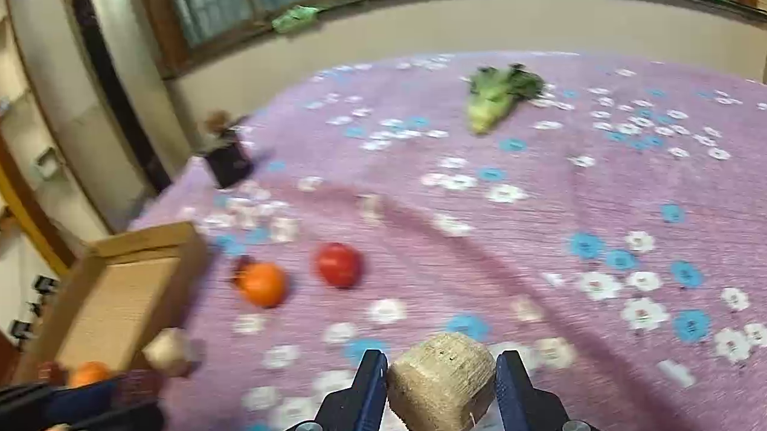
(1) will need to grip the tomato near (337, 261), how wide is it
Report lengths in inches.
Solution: 1.2
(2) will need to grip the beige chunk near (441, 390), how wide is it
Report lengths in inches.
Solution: 1.5
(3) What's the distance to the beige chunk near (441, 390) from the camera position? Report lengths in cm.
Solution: 10.9
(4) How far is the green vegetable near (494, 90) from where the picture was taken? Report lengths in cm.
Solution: 38.8
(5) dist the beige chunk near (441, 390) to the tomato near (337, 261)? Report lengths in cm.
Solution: 14.5
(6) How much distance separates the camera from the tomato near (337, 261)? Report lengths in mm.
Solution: 232
